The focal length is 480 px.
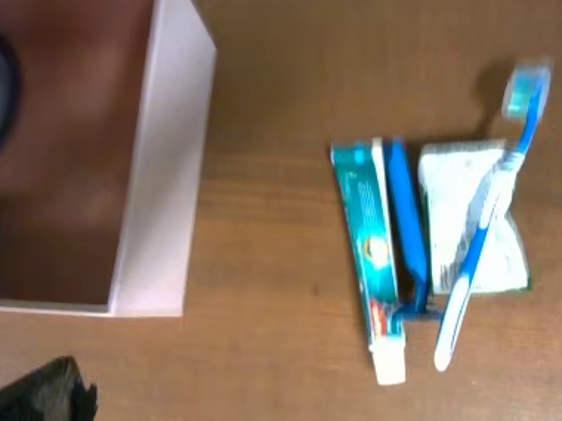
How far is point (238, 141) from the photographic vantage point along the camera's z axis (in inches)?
13.12

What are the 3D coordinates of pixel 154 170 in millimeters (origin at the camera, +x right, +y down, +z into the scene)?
(-67, -21, 260)

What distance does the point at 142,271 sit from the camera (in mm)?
256

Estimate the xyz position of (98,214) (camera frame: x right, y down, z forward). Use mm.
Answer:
(-124, 3, 335)

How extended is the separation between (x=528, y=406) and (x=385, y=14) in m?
0.274

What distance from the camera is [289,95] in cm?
33.5

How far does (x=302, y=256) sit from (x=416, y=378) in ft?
0.334

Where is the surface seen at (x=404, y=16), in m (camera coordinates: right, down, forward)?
(0.088, -0.138, 0.335)

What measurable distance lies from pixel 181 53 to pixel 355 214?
14.1 centimetres

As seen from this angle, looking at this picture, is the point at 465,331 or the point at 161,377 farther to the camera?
the point at 161,377

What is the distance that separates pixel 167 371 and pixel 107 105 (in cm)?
19.1

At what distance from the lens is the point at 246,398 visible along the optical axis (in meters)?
0.296

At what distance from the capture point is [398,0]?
1.112 ft

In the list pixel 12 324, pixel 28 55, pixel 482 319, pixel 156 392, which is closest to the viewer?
pixel 482 319

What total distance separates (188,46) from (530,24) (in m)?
0.232

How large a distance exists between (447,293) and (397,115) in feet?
0.410

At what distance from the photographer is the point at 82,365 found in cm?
31.6

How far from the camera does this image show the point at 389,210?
297 mm

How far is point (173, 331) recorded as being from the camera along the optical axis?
311 millimetres

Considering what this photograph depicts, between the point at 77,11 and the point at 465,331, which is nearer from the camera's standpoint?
the point at 465,331

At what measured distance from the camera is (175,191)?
290 mm

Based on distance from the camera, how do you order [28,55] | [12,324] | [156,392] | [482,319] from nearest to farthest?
[482,319] < [156,392] < [12,324] < [28,55]

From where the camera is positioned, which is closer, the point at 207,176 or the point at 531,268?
the point at 531,268
